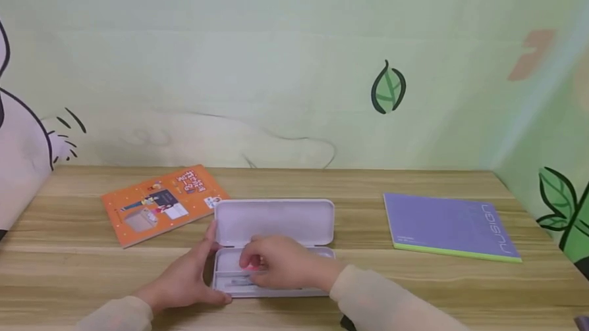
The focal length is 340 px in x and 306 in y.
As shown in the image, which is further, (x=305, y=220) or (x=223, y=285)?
(x=305, y=220)

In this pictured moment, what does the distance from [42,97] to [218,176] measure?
0.39 meters

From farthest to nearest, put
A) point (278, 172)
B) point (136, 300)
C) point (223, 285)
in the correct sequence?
point (278, 172) > point (223, 285) > point (136, 300)

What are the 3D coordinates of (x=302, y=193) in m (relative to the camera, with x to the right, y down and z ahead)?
(0.015, 0.067, 0.733)

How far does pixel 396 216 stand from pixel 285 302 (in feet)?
0.98

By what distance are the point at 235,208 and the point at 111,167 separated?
0.37 m

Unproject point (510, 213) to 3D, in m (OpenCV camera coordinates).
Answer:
(0.425, 0.106, 0.738)

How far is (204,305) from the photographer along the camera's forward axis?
493 mm

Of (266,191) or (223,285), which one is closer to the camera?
(223,285)

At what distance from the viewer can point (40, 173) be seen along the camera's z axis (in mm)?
684

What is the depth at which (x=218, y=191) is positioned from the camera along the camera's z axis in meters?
0.69

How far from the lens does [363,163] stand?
0.81 m

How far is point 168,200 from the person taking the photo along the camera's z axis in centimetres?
66.0

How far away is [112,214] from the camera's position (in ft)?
2.02

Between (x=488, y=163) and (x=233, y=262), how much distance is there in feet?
2.07

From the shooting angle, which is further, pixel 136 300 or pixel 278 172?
pixel 278 172

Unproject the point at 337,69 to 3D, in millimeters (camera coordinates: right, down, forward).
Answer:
(74, -190, 617)

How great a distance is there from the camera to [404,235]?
66.0 centimetres

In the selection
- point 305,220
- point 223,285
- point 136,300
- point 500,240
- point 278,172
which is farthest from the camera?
point 278,172

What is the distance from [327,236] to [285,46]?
36.6 centimetres

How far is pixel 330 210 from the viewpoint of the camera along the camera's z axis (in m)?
0.59

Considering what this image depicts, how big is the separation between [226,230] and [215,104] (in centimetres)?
26.7

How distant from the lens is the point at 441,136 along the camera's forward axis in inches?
30.07
